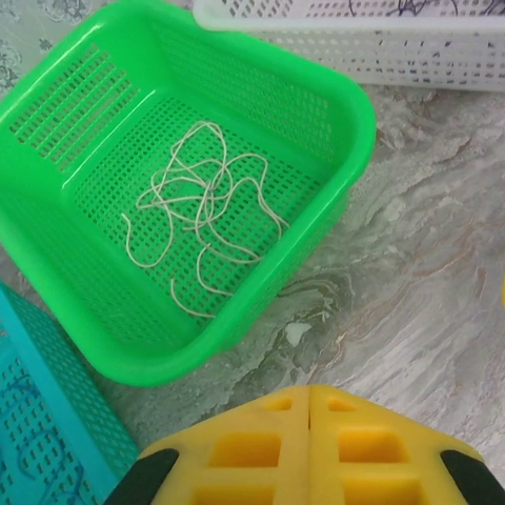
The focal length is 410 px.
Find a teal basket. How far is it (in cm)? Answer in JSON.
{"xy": [43, 441], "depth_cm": 35.9}
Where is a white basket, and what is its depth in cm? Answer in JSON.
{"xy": [431, 47], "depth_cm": 32.0}
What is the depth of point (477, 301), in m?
0.31
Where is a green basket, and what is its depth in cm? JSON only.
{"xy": [62, 158], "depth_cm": 46.7}
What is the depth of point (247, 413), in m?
0.08
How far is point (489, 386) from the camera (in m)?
0.28
